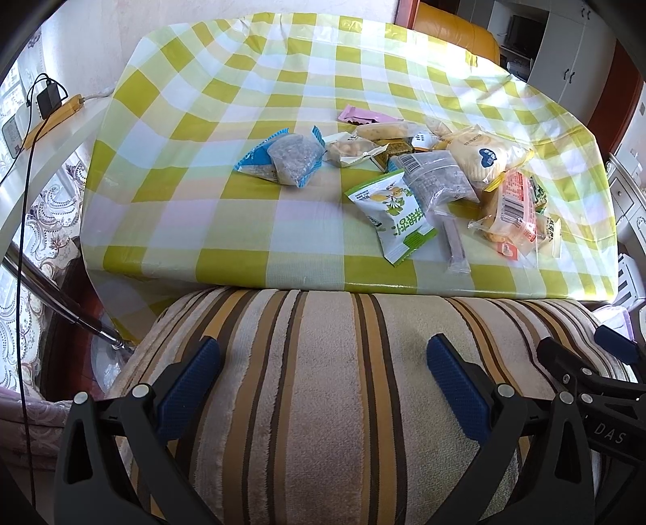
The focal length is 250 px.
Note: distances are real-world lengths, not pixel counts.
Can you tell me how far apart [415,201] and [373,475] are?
187mm

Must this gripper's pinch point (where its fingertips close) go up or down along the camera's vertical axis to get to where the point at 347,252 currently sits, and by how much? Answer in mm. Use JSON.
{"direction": "up", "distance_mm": 48}

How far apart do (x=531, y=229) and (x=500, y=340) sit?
0.428 ft

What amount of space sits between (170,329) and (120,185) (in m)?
0.203

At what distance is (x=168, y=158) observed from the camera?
24.0 centimetres

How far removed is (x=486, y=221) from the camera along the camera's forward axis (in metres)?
0.191

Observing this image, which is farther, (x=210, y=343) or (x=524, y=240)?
(x=524, y=240)

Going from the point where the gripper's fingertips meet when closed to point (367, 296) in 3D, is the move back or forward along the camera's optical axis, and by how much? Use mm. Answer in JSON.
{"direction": "forward", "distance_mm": 32}

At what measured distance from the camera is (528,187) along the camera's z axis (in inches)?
7.33

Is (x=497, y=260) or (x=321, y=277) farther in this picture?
(x=497, y=260)

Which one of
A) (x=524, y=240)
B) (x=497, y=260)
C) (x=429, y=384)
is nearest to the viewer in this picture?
(x=429, y=384)

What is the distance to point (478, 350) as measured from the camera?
11.2 cm

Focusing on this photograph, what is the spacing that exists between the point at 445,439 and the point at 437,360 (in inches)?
1.46

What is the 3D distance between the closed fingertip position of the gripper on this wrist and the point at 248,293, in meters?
0.065

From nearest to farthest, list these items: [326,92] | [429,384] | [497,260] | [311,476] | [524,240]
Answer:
1. [311,476]
2. [429,384]
3. [524,240]
4. [497,260]
5. [326,92]

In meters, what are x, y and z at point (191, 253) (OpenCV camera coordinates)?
(-0.108, -0.012, 0.181)

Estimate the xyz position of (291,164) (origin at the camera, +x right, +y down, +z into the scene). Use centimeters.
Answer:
(-2.7, -8.7, 19.5)

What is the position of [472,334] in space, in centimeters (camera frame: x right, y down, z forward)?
(8.6, 3.8, 12.1)

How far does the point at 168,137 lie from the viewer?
0.816ft

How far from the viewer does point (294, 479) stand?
0.208 feet

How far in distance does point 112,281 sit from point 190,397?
20.0 cm

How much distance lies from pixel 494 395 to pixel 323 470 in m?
0.065

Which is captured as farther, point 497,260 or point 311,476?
point 497,260

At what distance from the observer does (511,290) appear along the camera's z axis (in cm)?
18.8

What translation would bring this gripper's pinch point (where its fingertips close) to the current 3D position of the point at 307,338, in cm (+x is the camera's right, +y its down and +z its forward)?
(-0.8, 0.1, -0.8)

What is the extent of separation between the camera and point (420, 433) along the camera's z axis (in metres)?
0.078

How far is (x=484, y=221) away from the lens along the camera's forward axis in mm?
193
